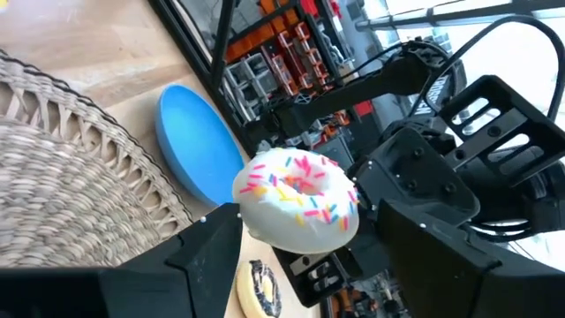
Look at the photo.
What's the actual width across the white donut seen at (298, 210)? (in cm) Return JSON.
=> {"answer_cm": 4.7}
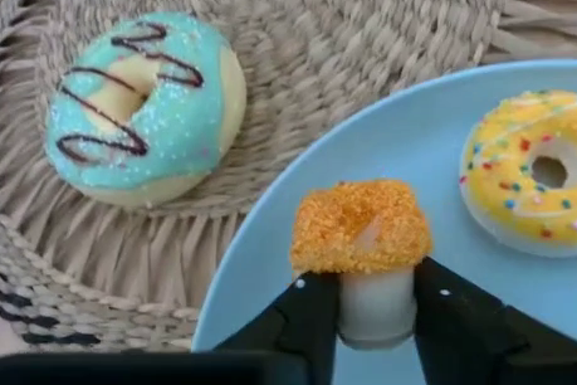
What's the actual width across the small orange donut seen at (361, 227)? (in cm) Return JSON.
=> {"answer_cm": 3.4}
